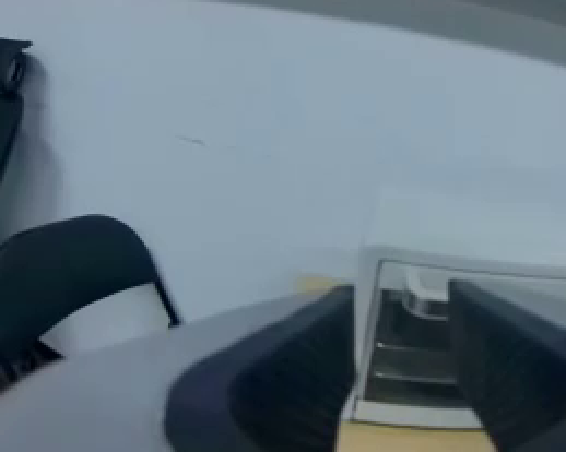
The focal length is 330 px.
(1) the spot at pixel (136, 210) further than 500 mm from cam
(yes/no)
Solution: yes
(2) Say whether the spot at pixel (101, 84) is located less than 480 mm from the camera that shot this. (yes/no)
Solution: no
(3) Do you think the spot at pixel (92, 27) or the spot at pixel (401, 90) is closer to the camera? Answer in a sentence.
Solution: Of the spot at pixel (401, 90) and the spot at pixel (92, 27), the one nearer the lens is the spot at pixel (401, 90).
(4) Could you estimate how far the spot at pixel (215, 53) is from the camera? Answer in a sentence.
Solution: The estimated depth of the spot at pixel (215, 53) from the camera is 762 mm.
